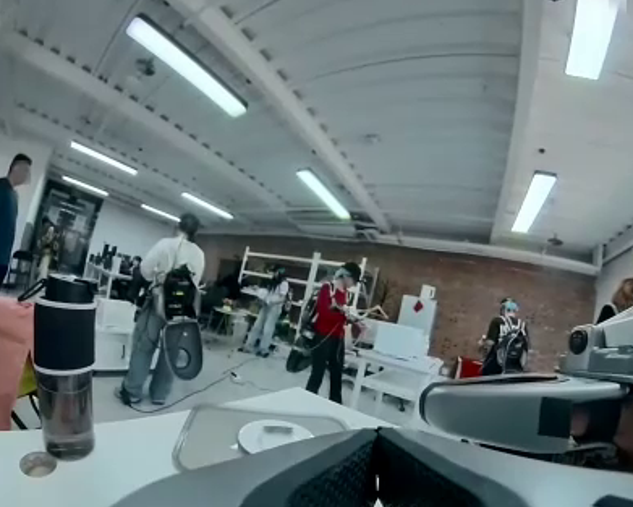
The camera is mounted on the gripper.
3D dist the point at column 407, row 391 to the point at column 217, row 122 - 3.60 m
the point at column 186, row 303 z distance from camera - 1.81 m
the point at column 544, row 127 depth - 1.45 m
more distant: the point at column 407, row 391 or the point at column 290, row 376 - The point at column 290, row 376
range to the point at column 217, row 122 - 3.02 m
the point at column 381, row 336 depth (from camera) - 1.80 m
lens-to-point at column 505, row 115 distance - 1.59 m
